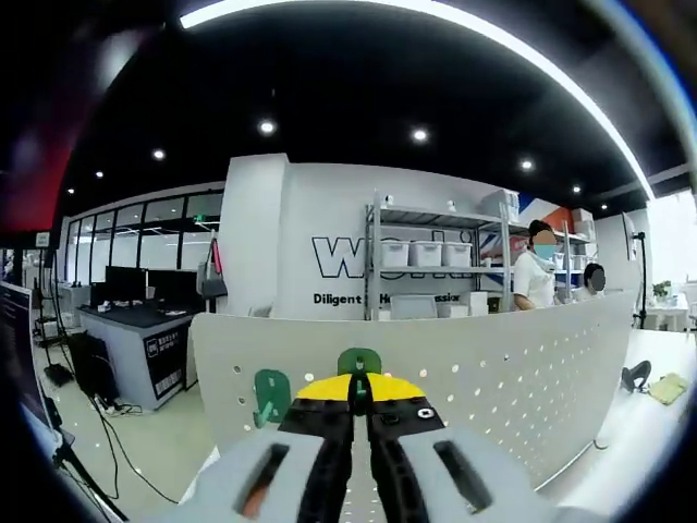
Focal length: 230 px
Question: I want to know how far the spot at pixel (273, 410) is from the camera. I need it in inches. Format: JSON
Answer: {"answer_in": 5.2}

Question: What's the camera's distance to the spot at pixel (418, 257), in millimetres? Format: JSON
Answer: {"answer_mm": 2082}

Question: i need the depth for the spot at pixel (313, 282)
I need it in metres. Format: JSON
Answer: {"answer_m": 2.540}

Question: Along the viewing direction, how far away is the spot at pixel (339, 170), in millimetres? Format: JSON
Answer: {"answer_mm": 2656}

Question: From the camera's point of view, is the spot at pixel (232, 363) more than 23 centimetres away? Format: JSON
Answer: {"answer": false}

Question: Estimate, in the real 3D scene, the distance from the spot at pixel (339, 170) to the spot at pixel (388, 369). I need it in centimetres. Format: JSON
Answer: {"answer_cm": 281.6}

